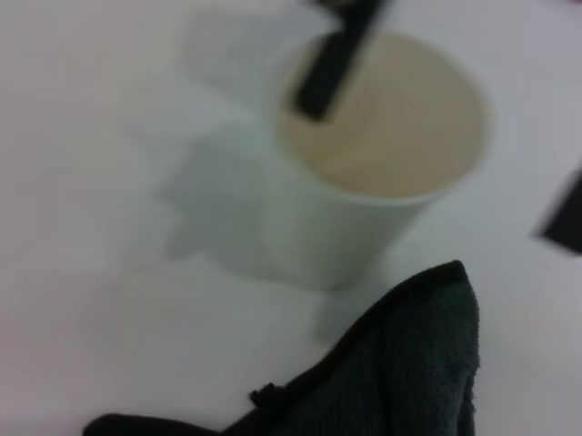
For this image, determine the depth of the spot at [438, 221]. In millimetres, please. 252 millimeters
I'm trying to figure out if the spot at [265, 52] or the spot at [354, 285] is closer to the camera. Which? the spot at [354, 285]
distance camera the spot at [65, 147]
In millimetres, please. 242 millimeters
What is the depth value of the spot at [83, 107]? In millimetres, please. 253 millimeters
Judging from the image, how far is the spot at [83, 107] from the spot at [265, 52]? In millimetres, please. 96 millimeters
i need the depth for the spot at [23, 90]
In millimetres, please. 253 millimeters
